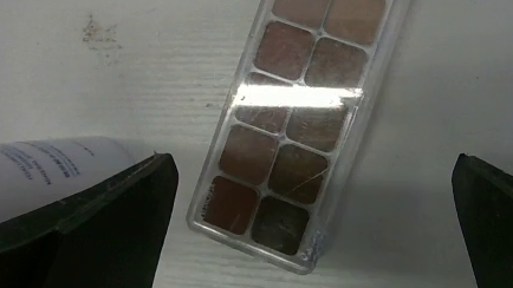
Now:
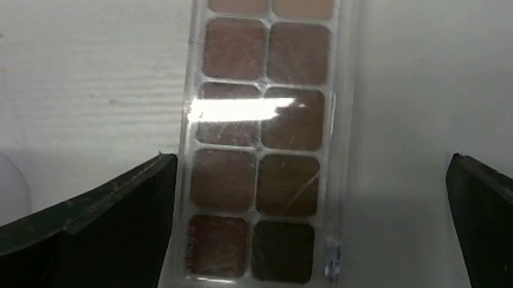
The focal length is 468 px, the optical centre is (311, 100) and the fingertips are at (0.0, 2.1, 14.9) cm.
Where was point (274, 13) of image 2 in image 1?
[324, 29]
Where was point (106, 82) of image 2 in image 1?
[204, 88]
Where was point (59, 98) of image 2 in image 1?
[165, 100]
